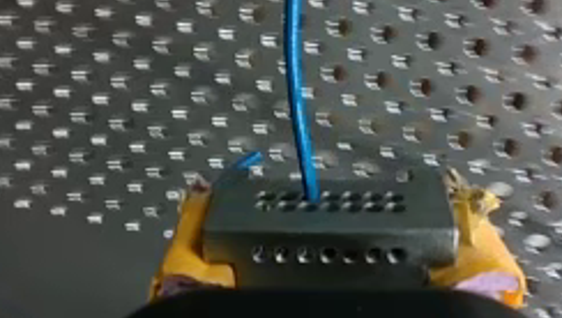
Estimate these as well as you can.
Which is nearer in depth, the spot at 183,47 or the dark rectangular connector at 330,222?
It's the dark rectangular connector at 330,222.
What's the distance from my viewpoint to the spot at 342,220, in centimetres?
About 11.8 centimetres from the camera.
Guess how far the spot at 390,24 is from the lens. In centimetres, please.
Around 29.7 centimetres.
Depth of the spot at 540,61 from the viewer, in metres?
Roughly 0.284 metres from the viewpoint.
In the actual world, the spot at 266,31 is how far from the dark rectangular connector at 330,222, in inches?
Straight line: 8.1 inches.
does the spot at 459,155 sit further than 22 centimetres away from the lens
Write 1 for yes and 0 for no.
1
